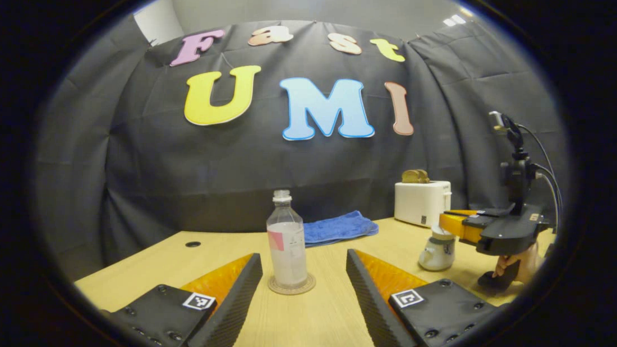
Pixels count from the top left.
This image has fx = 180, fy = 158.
The spot at pixel [317, 67] lies at roughly 68.2 cm from the camera.
Weighing the spot at pixel [407, 194] against the spot at pixel [380, 100] for camera distance, the nearer is the spot at pixel [407, 194].
Measured from the camera, the spot at pixel [217, 68] is 62.2 cm away.
